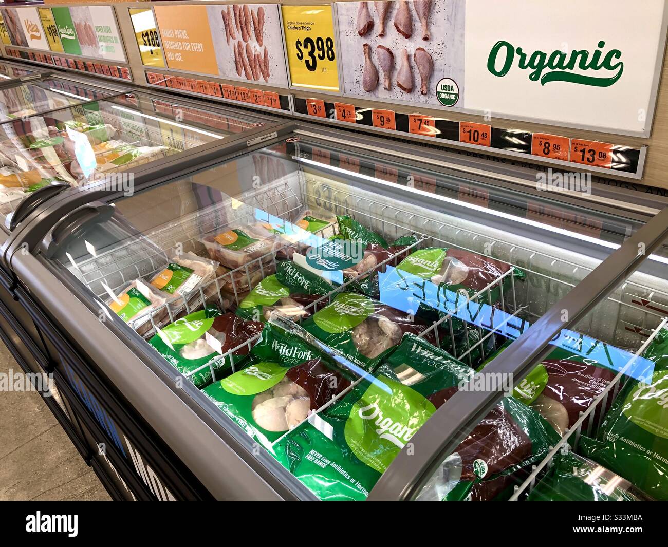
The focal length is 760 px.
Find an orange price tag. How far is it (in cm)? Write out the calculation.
Pixel: (592, 153)
Edge pixels: (570, 148), (612, 157)
Apparent size = sqrt((612 - 570)^2 + (157 - 148)^2) = 43 px
Real size: about 7.4 cm
Depth = focal length * real size / apparent size = 760 * 7.4 / 43 = 130.8 cm
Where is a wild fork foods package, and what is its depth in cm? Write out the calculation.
Pixel: (395, 420)
Edge pixels: (273, 446), (540, 418)
Apparent size = sqrt((540 - 273)^2 + (446 - 418)^2) = 268 px
Real size: about 39.7 cm
Depth = focal length * real size / apparent size = 760 * 39.7 / 268 = 112.6 cm
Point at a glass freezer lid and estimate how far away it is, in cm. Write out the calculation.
Pixel: (334, 286)
Edge pixels: (53, 262), (634, 229)
Apparent size = sqrt((634 - 53)^2 + (262 - 229)^2) = 582 px
Real size: about 113.7 cm
Depth = focal length * real size / apparent size = 760 * 113.7 / 582 = 148.5 cm
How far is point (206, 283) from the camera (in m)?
1.612
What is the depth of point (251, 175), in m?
1.824
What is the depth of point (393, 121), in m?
1.649
